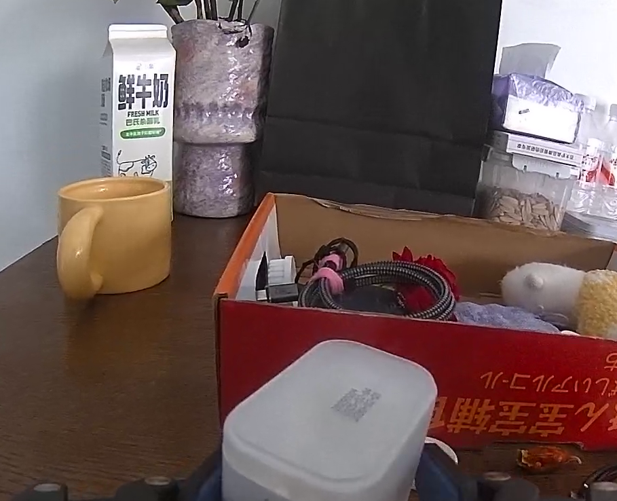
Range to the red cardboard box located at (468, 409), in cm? 21.4 cm
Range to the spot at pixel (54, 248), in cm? 46.8 cm
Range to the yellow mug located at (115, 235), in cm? 35.6 cm
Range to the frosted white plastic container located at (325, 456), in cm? 10.0 cm
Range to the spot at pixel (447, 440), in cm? 22.1 cm
